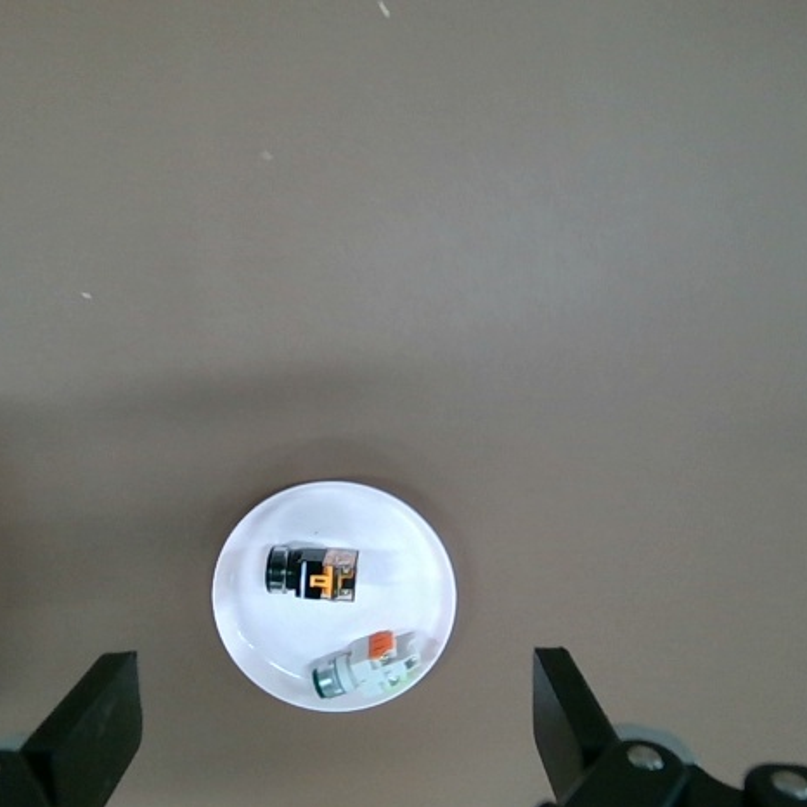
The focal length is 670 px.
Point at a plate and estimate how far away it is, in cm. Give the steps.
Pixel: (277, 636)
Endpoints: (213, 596), (456, 596)
Apparent size = 456 − 213 = 243 px
True size ≈ 18.6 cm
Distance from the camera = focal length × true size / apparent size = 670 × 18.6 / 243 = 51.3 cm
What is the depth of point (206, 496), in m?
0.516
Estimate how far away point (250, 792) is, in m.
0.551
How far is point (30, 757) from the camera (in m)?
0.113
